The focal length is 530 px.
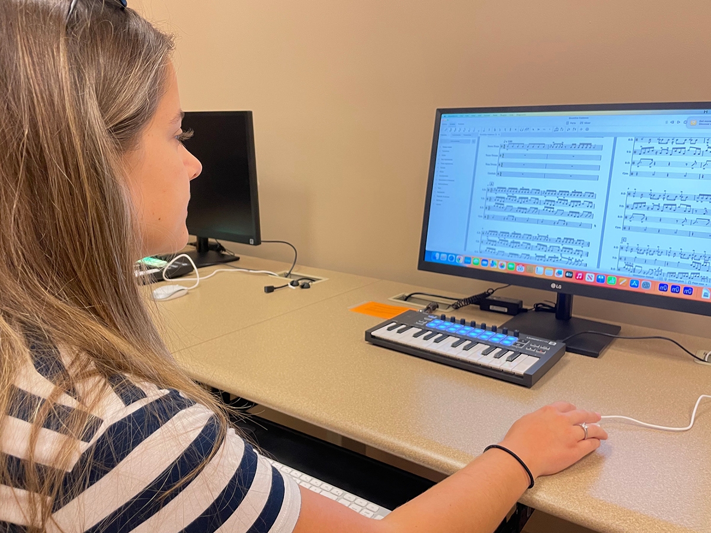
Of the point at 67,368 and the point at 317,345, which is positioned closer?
the point at 67,368

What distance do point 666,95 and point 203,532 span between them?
1.16 metres

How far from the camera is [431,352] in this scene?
0.95 meters

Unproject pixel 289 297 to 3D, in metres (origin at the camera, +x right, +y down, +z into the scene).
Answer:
(-0.17, 0.08, 1.36)

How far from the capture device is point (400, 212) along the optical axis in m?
1.50

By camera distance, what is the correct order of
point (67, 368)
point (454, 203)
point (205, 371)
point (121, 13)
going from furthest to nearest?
point (454, 203), point (205, 371), point (121, 13), point (67, 368)

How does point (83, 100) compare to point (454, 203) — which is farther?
point (454, 203)

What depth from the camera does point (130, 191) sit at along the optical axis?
0.58 meters

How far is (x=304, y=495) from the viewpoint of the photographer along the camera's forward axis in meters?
0.51

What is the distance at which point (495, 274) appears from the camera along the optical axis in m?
1.12

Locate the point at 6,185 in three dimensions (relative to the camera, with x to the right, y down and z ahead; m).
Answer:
(-0.30, -0.07, 0.46)

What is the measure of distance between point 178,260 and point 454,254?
2.88 feet

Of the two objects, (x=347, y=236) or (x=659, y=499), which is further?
(x=347, y=236)

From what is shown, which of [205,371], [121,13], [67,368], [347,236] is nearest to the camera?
[67,368]

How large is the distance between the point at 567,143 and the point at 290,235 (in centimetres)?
100

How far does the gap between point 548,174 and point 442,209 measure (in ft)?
0.78

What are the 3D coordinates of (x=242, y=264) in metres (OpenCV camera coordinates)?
(-0.37, -0.01, 1.74)

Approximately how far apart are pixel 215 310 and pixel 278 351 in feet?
1.02

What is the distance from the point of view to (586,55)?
116 cm

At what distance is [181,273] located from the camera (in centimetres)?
154

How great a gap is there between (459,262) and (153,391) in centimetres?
83

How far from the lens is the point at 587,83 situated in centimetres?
117

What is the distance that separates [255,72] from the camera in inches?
68.9
